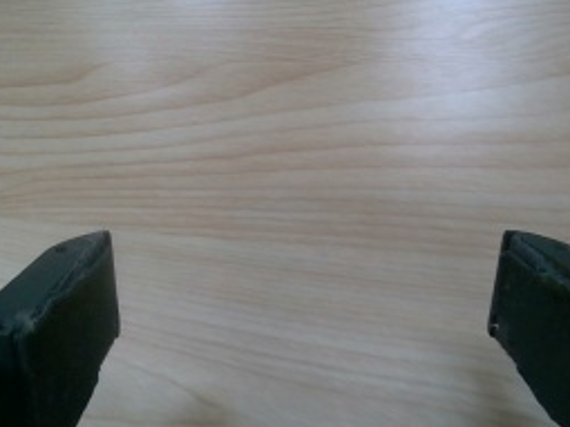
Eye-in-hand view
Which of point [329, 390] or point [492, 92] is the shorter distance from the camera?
Point [329, 390] is closer to the camera.
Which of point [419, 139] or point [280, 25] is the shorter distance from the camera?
Point [419, 139] is closer to the camera.
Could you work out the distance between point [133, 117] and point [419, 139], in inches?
4 inches or so.
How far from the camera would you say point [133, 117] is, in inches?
Close to 7 inches.
